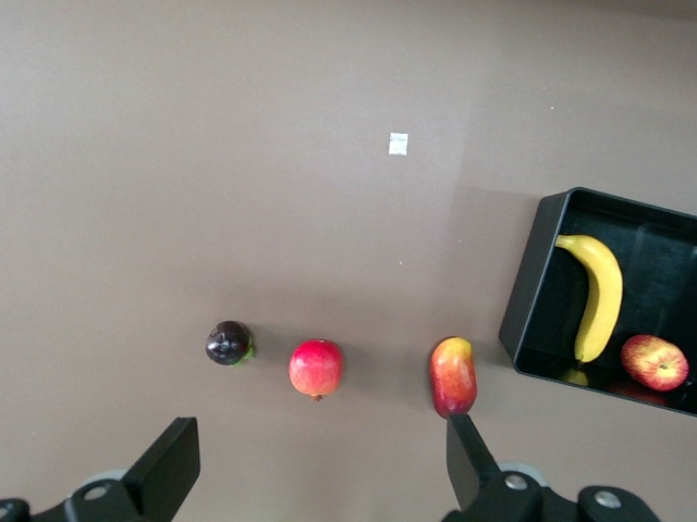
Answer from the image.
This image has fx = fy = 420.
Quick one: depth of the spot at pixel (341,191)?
The camera is 60.0 centimeters from the spot at pixel (341,191).

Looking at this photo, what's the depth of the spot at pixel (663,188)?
58.7 centimeters from the camera.

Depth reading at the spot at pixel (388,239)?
Its depth is about 61.0 centimeters.

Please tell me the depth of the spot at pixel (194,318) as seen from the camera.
Looks like 63.9 centimeters.

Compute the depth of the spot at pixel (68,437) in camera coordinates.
The spot at pixel (68,437) sits about 68.1 centimeters away.

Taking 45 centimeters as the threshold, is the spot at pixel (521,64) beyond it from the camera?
yes

